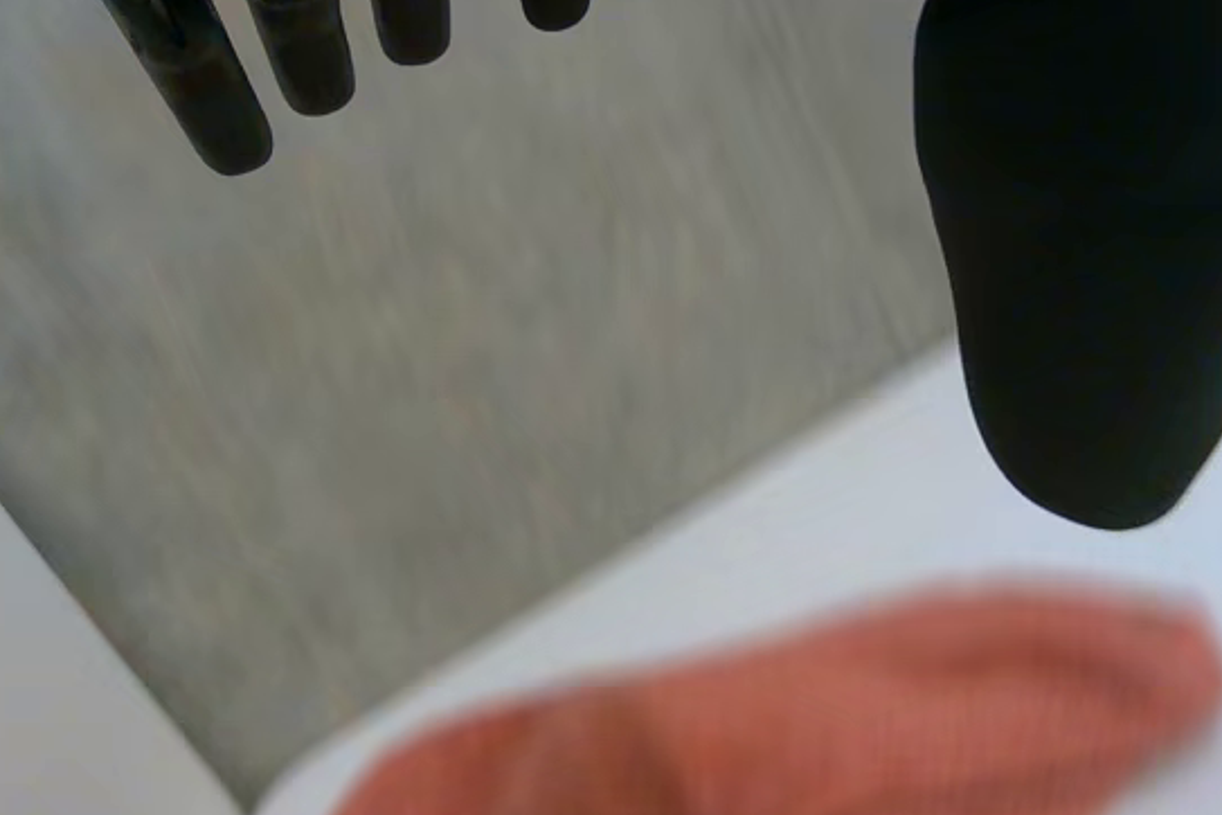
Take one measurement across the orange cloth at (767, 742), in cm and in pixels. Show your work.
True size ≈ 33.5 cm
Edges: (408, 742), (1193, 742)
Size in the image = 1193 - 408 = 785 px
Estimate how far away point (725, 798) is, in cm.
30.2
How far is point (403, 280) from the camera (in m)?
0.557
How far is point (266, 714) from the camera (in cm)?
57.7
